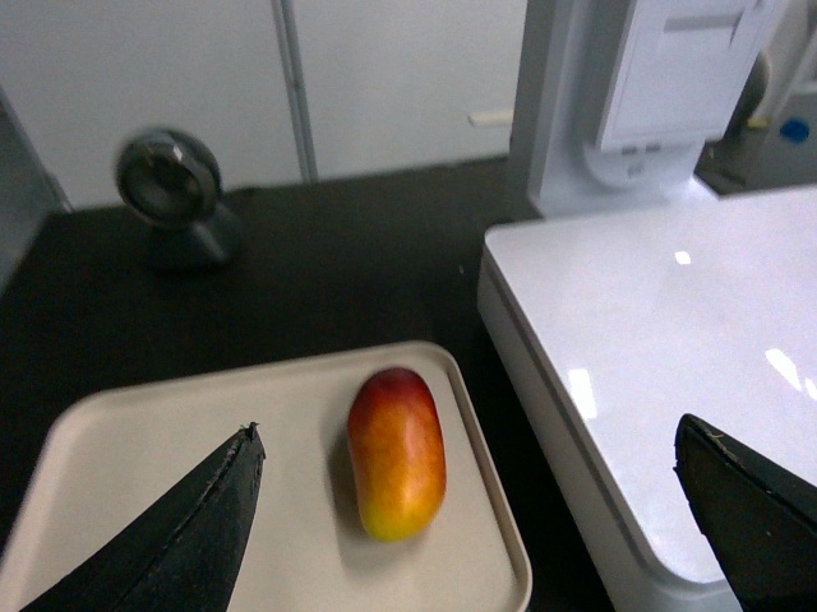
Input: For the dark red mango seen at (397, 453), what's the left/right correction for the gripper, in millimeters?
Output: Best guess: 21 millimeters to the left.
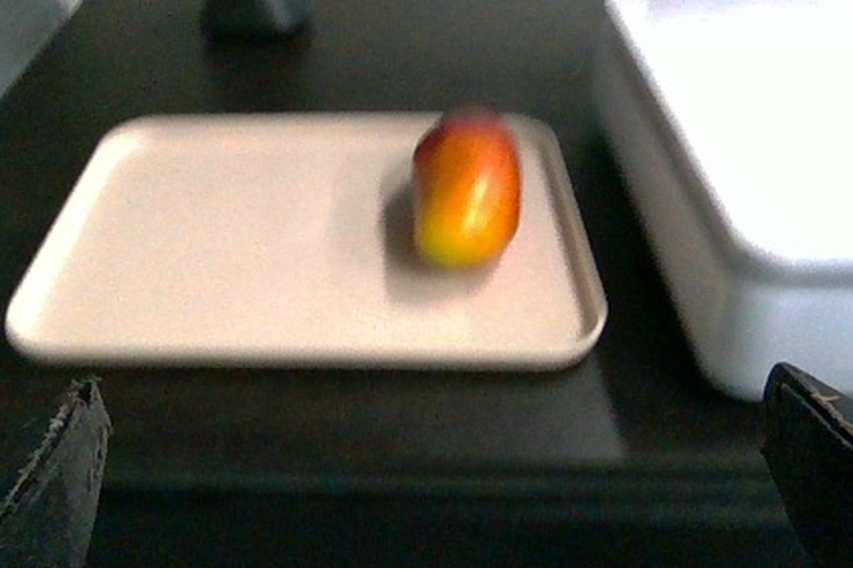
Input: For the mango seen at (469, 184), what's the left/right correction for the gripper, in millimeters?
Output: Best guess: 52 millimeters to the right.
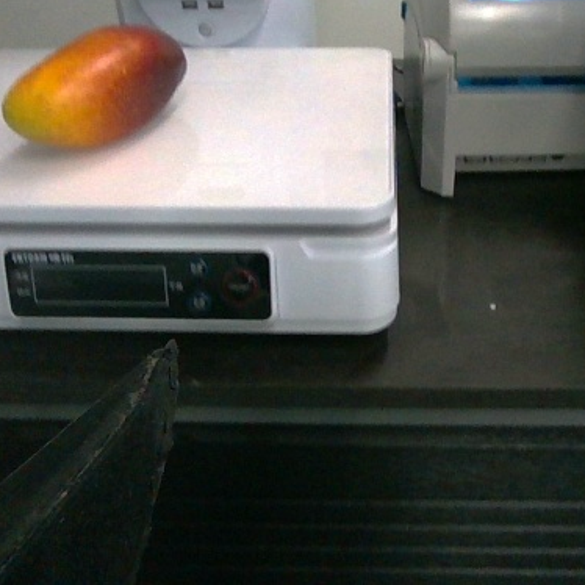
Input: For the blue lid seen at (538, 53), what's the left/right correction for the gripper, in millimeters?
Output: Best guess: 104 millimeters to the right.
